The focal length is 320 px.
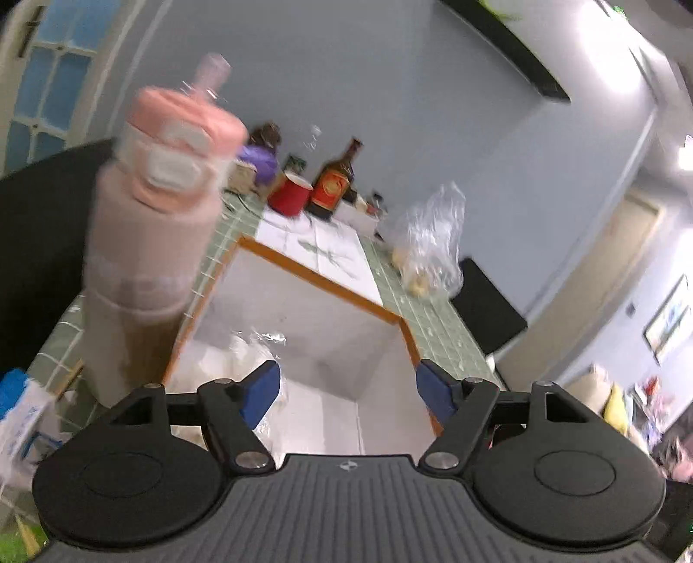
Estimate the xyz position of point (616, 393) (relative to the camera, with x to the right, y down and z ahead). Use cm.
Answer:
(251.9, 97.6, 214.3)

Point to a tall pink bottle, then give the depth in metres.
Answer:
(151, 242), 0.131 metres

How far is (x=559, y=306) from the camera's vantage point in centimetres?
235.9

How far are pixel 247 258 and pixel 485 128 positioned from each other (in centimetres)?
104.2

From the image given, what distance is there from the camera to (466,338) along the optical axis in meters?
0.763

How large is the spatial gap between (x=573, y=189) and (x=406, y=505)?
1586 mm

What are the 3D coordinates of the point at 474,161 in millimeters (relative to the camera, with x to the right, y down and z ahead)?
(455, -463, 1043)

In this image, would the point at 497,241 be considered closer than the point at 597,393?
Yes

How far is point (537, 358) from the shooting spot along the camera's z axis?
2371 millimetres

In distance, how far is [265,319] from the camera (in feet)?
1.144

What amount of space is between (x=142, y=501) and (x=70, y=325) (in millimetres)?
290

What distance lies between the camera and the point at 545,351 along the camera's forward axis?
91.66 inches

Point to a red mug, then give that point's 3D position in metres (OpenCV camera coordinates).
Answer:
[289, 196], at (-0.139, -0.220, 0.730)

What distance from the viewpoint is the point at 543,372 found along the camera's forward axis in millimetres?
2270

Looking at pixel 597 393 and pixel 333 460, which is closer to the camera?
pixel 333 460

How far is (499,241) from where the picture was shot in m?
1.248

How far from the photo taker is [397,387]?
320mm

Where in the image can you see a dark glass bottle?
[333,182]

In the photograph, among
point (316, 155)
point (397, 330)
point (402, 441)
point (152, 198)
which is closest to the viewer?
point (152, 198)

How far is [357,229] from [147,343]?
882 mm
